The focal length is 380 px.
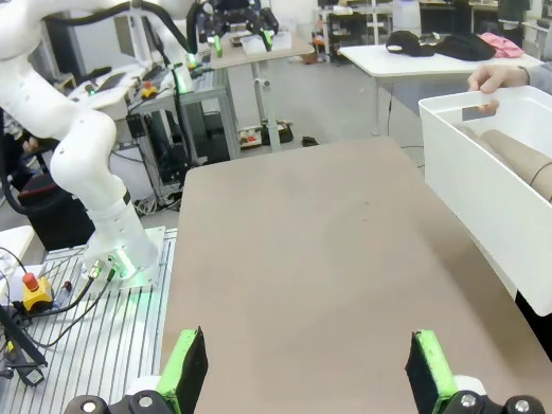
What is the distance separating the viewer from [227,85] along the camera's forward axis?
2336 mm

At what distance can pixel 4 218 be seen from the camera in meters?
2.96

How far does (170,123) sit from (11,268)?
1.79m

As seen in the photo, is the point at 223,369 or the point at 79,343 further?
the point at 79,343

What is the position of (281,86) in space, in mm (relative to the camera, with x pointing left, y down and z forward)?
(-62, -1470, 4486)

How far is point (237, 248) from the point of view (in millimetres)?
767

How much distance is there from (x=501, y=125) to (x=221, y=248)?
1.914 ft

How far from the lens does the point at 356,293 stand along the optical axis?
2.055ft

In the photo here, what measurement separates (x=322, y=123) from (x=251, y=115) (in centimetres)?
66.7

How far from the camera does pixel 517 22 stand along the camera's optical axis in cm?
340.6

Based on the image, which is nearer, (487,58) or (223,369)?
(223,369)

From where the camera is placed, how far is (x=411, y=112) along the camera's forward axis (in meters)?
3.44

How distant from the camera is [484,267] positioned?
0.63m

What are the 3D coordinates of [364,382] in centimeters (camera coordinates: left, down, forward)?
(-12.6, 24.7, 48.8)

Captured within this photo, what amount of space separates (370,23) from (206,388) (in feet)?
17.73

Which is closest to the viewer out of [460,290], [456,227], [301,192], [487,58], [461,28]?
[460,290]

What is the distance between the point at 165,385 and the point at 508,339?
1.915 feet

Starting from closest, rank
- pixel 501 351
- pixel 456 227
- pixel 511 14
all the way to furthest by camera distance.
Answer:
pixel 501 351 < pixel 456 227 < pixel 511 14

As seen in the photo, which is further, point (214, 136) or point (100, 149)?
point (214, 136)

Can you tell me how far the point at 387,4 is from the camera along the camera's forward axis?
4.75 metres

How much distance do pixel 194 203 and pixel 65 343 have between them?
476 millimetres

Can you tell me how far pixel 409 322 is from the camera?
56.1cm

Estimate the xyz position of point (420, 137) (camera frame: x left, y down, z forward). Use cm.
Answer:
(-120.5, -59.8, 301.6)
